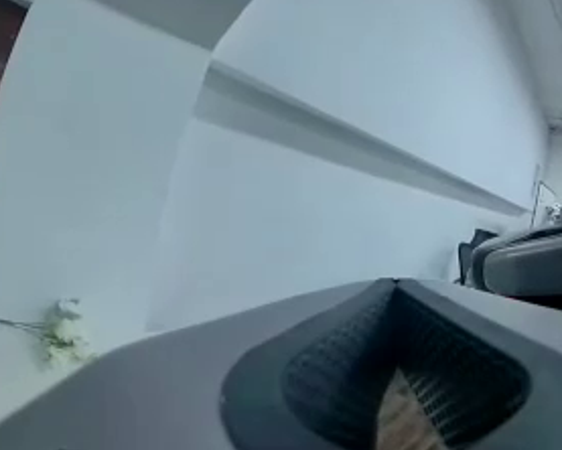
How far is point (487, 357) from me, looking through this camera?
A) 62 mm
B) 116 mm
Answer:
A
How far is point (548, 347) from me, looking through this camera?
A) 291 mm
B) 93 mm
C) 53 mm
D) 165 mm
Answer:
C
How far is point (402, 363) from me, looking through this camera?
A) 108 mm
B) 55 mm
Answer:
A
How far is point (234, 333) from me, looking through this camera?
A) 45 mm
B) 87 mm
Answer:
B
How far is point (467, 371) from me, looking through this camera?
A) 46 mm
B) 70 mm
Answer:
B
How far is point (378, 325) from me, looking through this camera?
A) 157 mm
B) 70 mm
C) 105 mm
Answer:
C
